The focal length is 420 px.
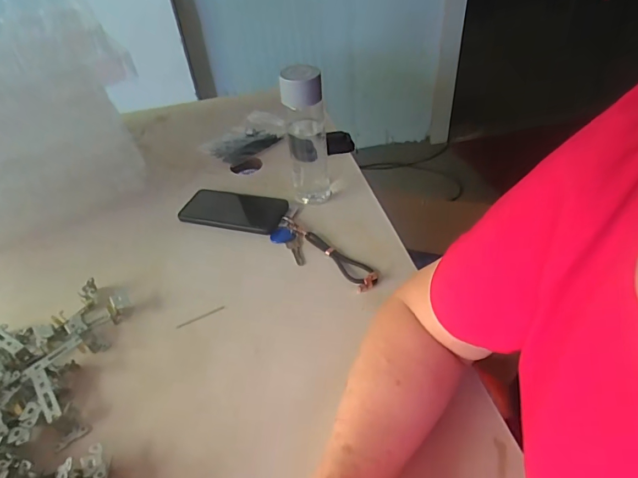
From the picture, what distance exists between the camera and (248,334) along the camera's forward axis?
1.621 feet

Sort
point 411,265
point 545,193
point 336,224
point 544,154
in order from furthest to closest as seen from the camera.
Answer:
point 544,154 → point 336,224 → point 411,265 → point 545,193

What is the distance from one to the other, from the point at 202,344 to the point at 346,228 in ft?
0.868

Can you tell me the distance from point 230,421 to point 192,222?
35.1cm

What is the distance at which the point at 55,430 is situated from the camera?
0.421 meters

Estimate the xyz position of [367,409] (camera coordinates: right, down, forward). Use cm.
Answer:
(4.0, 14.1, 34.4)

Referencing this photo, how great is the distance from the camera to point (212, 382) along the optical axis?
17.62 inches

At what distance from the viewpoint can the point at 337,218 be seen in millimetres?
648

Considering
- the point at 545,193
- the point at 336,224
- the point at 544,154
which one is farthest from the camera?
the point at 544,154

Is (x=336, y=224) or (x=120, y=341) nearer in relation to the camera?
(x=120, y=341)

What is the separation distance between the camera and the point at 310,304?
525mm

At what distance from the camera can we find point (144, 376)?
46.3cm

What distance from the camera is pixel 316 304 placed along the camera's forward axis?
1.723 feet

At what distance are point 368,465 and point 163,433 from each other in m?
0.212

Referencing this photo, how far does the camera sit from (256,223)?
0.638m

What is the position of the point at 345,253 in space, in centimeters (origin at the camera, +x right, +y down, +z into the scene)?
(3.6, 2.1, 58.6)

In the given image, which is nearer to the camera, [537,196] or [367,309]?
[537,196]

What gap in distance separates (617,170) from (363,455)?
260 millimetres

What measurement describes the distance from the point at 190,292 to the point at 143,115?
1.956 feet

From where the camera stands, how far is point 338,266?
22.36 inches

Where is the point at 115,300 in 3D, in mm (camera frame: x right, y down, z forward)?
(-257, 78, 532)

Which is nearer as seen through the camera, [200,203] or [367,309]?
[367,309]
